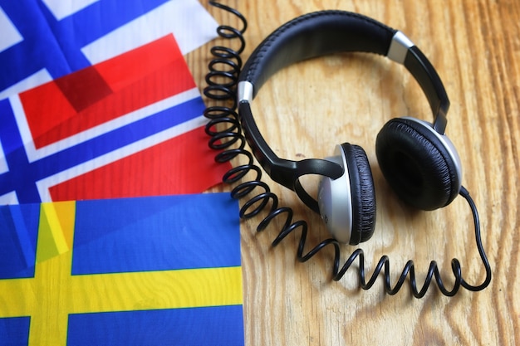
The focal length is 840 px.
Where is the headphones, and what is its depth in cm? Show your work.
Location: (350, 165)
Edge pixels: (285, 24), (419, 208)
Size in the image = √((419 − 285)² + (208 − 24)²) = 228 px
True size ≈ 17.3 cm
Distance from the camera = focal length × true size / size in the image = 840 × 17.3 / 228 = 63.7 cm
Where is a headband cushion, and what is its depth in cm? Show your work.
Location: (316, 42)
Edge pixels: (246, 62), (395, 31)
Size in the image = √((395 − 246)² + (62 − 31)²) = 152 px
True size ≈ 12.5 cm
Distance from the camera = focal length × true size / size in the image = 840 × 12.5 / 152 = 69.1 cm
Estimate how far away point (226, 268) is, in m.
0.65
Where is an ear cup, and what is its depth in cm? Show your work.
Location: (349, 197)
Edge pixels: (349, 144), (349, 242)
Size in the image = 242 − 144 = 98 px
True size ≈ 7.1 cm
Distance from the camera = focal length × true size / size in the image = 840 × 7.1 / 98 = 60.9 cm
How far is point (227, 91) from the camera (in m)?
0.69
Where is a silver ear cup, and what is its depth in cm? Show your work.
Location: (336, 201)
Edge pixels: (336, 147), (338, 241)
Size in the image = √((338 − 336)² + (241 − 147)²) = 94 px
True size ≈ 6.8 cm
Distance from the camera = focal length × true size / size in the image = 840 × 6.8 / 94 = 60.8 cm
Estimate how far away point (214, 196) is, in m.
0.67
